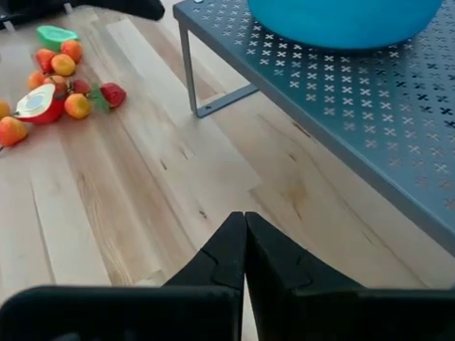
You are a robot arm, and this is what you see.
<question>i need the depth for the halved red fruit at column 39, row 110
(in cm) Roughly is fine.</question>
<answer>37</answer>
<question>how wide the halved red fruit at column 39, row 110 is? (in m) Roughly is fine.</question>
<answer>0.05</answer>
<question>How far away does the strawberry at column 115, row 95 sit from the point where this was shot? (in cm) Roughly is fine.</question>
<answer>39</answer>
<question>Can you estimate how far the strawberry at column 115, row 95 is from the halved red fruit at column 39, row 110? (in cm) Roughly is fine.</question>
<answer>9</answer>
